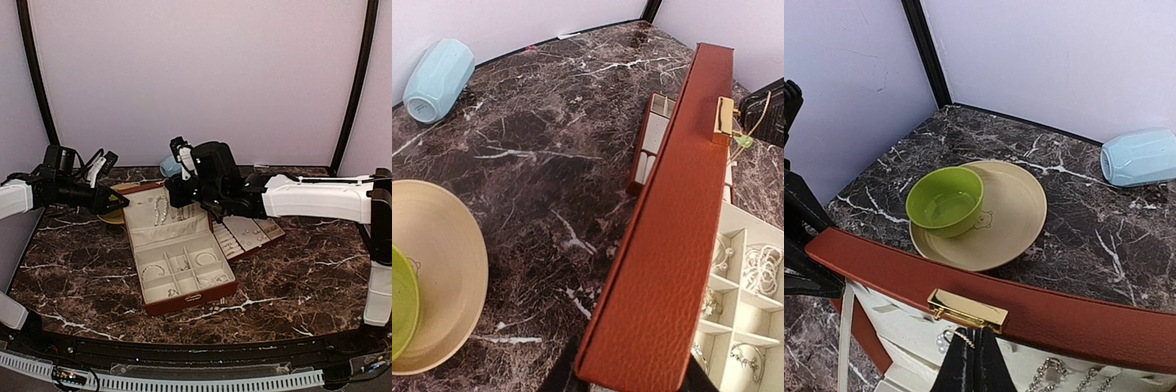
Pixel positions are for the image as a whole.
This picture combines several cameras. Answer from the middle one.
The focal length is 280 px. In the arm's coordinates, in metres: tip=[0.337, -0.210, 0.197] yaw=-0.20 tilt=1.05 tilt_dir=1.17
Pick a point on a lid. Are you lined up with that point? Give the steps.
Lid: at (675, 237)
Where the gripper would land, going straight down: (626, 345)
Error right in the picture ≈ 0.006 m
Error up in the picture ≈ 0.031 m
Picture right, in the arm's axes = (cos(yaw), sin(yaw)) = (cos(-0.20), sin(-0.20)) = (0.980, -0.199)
Picture up, in the arm's axes = (-sin(yaw), cos(yaw)) = (0.199, 0.980)
Move = error right × picture right + error up × picture up = 0.006 × (0.980, -0.199) + 0.031 × (0.199, 0.980) = (0.012, 0.029) m
Target = tip + move = (0.337, -0.210) + (0.012, 0.029) = (0.349, -0.181) m
Distance to move = √(0.012² + 0.029²) = 0.031 m
Lined up (within 0.02 m)? 0.031 ≥ 0.02, so no
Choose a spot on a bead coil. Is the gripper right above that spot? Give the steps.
Bead coil: at (763, 269)
Where the gripper would land, going straight down: (626, 345)
Error right in the picture ≈ 0.249 m
Error up in the picture ≈ 0.099 m
Picture right, in the arm's axes = (cos(yaw), sin(yaw)) = (cos(-0.20), sin(-0.20)) = (0.980, -0.199)
Picture up, in the arm's axes = (-sin(yaw), cos(yaw)) = (0.199, 0.980)
Move = error right × picture right + error up × picture up = 0.249 × (0.980, -0.199) + 0.099 × (0.199, 0.980) = (0.264, 0.047) m
Target = tip + move = (0.337, -0.210) + (0.264, 0.047) = (0.601, -0.163) m
Distance to move = √(0.264² + 0.047²) = 0.268 m
Lined up (within 0.02 m)? 0.268 ≥ 0.02, so no
